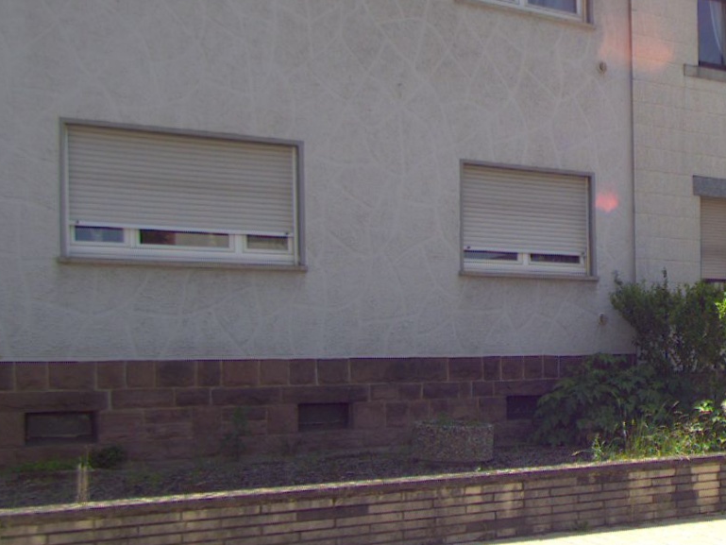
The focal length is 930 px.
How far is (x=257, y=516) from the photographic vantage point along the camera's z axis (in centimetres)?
661

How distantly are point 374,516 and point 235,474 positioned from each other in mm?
1764

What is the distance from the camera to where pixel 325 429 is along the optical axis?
1018 cm

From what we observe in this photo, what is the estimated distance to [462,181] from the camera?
436 inches

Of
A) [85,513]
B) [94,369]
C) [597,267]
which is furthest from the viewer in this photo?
[597,267]

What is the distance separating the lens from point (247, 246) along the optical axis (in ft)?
33.7

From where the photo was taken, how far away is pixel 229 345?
9995mm

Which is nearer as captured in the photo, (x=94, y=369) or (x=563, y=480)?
(x=563, y=480)

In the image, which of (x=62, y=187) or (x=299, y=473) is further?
(x=62, y=187)

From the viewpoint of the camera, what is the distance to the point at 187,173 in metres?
10.1

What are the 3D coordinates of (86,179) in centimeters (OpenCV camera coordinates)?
(-253, -82, 981)

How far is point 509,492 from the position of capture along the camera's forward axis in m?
7.26

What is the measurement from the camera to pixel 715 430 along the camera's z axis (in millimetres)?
8642

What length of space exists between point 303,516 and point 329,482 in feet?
0.98

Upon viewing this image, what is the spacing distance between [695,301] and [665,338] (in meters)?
0.88

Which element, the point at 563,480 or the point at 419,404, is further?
the point at 419,404

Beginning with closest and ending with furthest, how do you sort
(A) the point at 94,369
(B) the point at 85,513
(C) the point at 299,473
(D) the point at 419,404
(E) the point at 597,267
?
(B) the point at 85,513 < (C) the point at 299,473 < (A) the point at 94,369 < (D) the point at 419,404 < (E) the point at 597,267

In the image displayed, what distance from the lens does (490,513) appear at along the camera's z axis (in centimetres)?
721

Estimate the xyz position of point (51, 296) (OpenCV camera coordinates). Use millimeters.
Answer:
(-2788, 244, 9499)

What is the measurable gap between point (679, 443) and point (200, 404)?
4775mm

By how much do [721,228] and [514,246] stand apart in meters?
3.35

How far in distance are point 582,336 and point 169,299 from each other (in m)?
4.81

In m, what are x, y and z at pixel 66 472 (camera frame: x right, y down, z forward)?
(-2.44, 1.65, 8.54)
